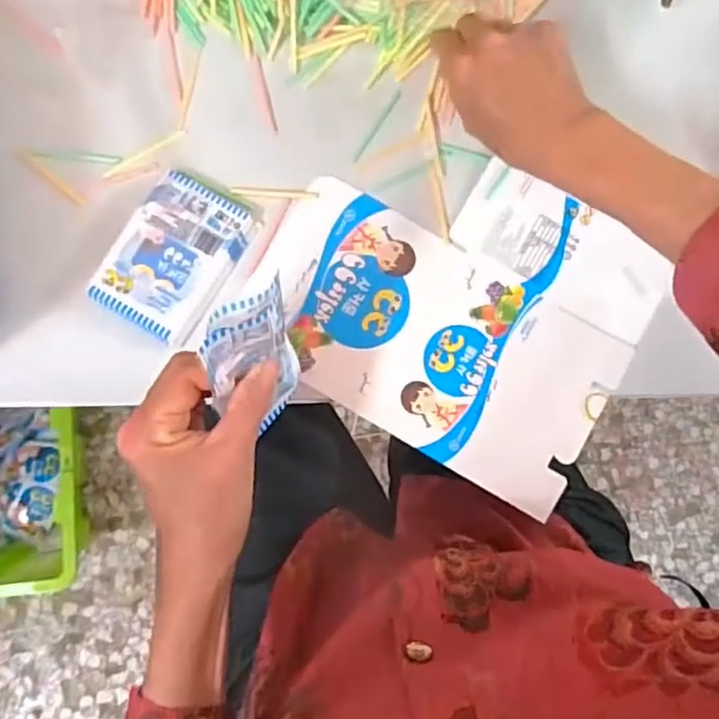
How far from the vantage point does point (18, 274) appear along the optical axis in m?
0.437

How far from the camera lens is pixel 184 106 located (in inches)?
18.49

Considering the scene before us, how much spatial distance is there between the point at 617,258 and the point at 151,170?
0.339 meters

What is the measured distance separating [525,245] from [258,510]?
30.1cm

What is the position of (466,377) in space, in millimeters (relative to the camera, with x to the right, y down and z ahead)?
(74, 13, 448)

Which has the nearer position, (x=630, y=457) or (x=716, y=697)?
(x=716, y=697)

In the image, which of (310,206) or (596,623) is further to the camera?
(310,206)

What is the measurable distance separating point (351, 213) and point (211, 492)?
0.762ft

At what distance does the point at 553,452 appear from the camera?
1.460 feet

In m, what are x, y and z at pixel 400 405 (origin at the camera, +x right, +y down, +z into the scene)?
(0.028, 0.032, 0.446)

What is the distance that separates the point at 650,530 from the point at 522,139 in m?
0.886

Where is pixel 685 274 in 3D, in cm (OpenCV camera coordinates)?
(18.5, -4.8, 36.7)

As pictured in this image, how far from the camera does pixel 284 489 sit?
0.551 m

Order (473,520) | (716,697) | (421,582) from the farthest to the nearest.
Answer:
(473,520) > (421,582) > (716,697)

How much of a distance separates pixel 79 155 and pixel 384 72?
227 mm

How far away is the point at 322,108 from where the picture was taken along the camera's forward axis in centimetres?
47.1

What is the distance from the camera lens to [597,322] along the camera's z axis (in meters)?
0.459

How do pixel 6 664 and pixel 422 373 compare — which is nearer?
pixel 422 373

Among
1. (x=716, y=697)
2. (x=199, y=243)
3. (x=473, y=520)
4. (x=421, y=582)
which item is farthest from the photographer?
(x=473, y=520)

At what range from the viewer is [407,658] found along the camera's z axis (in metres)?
0.334

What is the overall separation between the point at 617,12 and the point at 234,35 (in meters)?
0.287

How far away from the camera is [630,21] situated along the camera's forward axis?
1.583 ft

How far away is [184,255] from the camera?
1.457 feet
